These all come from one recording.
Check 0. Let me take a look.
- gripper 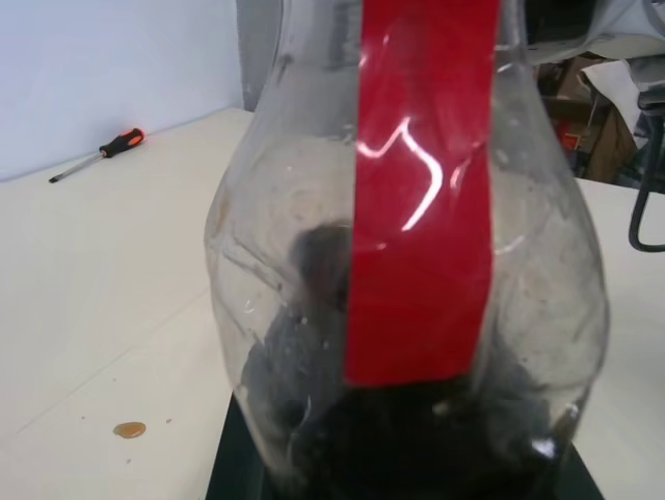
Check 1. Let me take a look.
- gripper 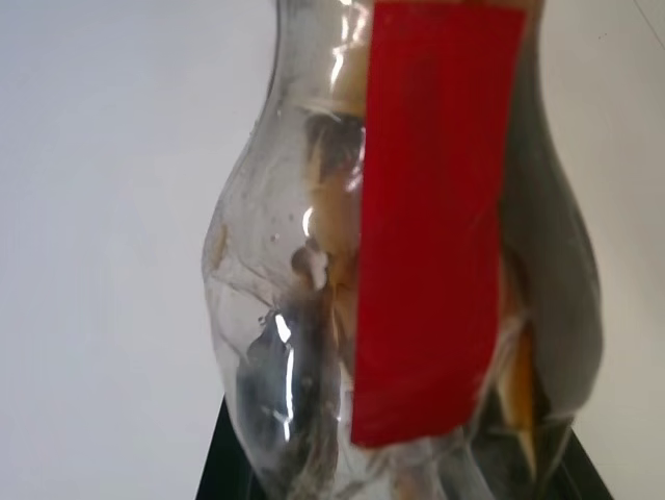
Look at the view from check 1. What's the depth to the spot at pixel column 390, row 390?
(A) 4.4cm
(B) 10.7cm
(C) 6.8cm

(C) 6.8cm

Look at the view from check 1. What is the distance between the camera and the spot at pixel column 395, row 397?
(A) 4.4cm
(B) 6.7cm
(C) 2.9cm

(B) 6.7cm

